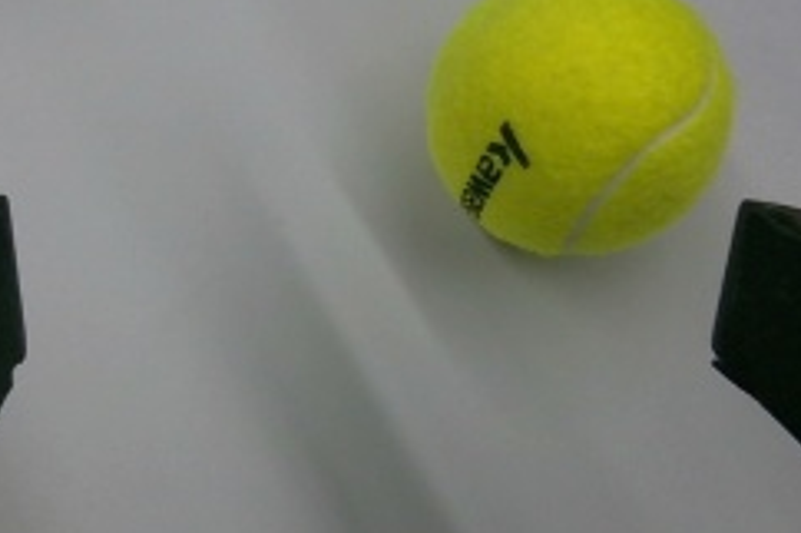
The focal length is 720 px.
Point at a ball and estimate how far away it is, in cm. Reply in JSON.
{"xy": [580, 107], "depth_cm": 13.5}
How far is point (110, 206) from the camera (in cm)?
19.3
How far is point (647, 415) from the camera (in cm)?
17.3
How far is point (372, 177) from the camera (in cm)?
19.6
